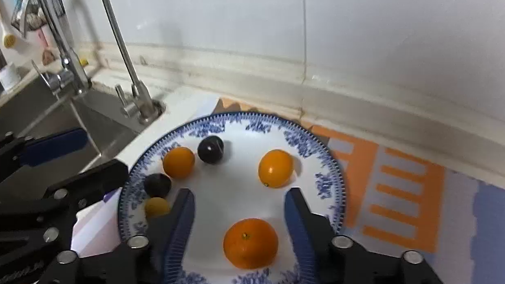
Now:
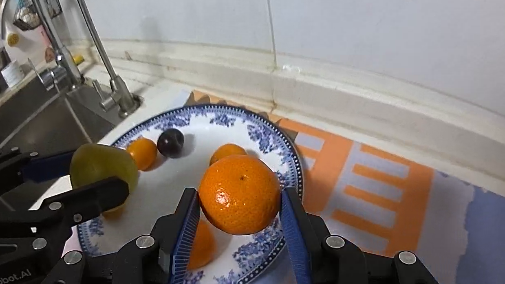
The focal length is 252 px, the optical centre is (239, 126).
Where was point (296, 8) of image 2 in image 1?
[331, 25]
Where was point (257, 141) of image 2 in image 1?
[295, 146]
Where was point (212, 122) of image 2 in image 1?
[248, 128]
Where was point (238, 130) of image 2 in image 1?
[275, 137]
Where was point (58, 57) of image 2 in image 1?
[65, 60]
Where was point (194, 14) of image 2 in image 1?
[224, 22]
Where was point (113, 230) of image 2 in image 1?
hidden
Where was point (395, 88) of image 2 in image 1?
[413, 98]
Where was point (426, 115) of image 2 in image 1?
[438, 121]
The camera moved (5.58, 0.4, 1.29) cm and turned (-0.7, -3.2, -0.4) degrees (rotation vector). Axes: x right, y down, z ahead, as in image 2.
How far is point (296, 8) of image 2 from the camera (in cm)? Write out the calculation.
Same point in image 1: (331, 25)
Lens distortion: too large to triangulate
Depth by eye ~ 21.6 cm
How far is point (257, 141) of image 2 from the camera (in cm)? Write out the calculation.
Same point in image 1: (295, 146)
Lens distortion: small
Corrected for the turn = (295, 146) rotated by (0.7, 3.2, 0.4) degrees = (310, 144)
Shift in x = 310 - 257 = 53 px
Pixels from centre = 310 - 239 = 71 px
Depth = (focal length * move right - pixels from centre * move ahead) / shift = (252 * 5.58 - 71 * 1.29) / 53 = (1406.16 - 91.59) / 53 = 1314.57 / 53 = 24.8 cm
